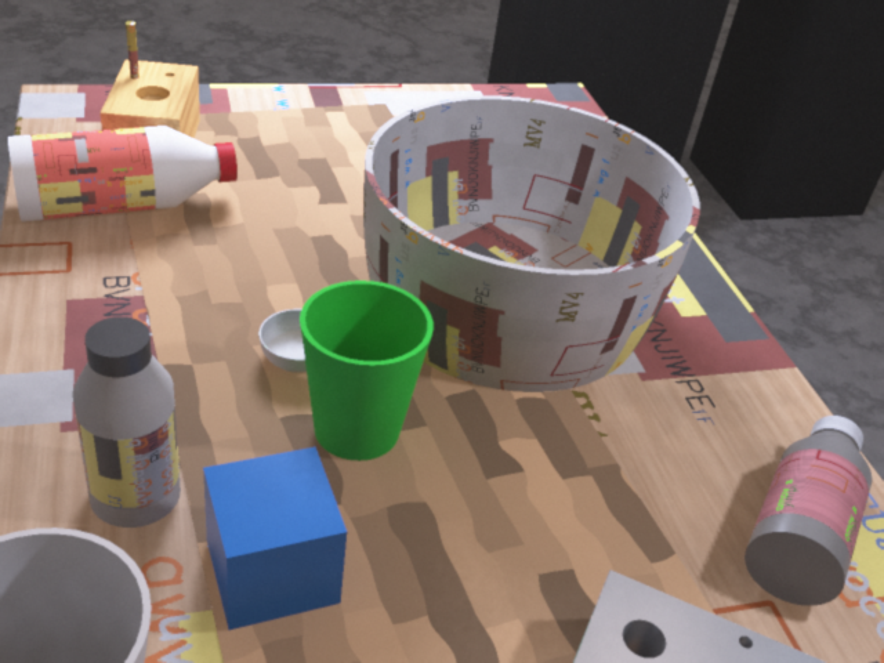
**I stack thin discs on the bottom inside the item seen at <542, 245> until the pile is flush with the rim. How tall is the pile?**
0.101 m

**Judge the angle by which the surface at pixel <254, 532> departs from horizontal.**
0 degrees

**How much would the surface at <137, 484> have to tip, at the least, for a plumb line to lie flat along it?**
0 degrees

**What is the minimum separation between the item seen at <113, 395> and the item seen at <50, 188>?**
0.233 m

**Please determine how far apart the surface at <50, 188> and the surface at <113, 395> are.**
0.281 m

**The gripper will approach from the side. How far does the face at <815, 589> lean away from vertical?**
0 degrees

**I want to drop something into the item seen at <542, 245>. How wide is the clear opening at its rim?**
0.213 m

